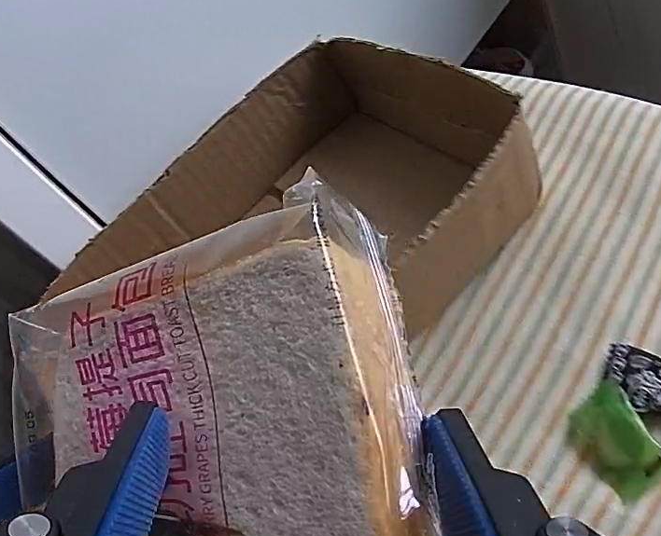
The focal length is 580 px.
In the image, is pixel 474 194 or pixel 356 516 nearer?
pixel 356 516

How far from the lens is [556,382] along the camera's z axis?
0.227 meters

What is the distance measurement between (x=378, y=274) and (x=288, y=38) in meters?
0.344

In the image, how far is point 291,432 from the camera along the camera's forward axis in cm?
10.3

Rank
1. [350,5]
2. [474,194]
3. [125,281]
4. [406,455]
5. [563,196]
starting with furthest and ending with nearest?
[350,5] > [563,196] > [474,194] > [125,281] > [406,455]

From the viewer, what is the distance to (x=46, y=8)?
27.9 centimetres

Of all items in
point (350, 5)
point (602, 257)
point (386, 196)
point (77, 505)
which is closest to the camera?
point (77, 505)

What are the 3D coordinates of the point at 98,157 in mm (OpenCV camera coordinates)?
(-145, -71, 337)

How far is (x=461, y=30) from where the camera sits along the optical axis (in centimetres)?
55.7

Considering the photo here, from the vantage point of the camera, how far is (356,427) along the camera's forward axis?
0.099 m

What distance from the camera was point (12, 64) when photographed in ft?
0.908

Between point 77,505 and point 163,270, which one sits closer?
point 77,505

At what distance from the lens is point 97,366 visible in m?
0.124

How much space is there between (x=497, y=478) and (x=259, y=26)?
0.373 metres

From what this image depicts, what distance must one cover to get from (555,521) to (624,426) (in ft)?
0.473

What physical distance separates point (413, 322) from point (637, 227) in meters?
0.118

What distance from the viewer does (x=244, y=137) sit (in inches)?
13.64

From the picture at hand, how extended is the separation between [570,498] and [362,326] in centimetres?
14.8

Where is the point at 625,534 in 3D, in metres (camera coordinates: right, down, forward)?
(0.113, 0.099, 0.179)

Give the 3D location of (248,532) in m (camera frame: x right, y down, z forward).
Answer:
(-0.015, 0.052, 0.103)

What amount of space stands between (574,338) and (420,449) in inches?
6.02

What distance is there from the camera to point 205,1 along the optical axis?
0.352 m

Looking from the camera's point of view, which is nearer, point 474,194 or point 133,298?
point 133,298
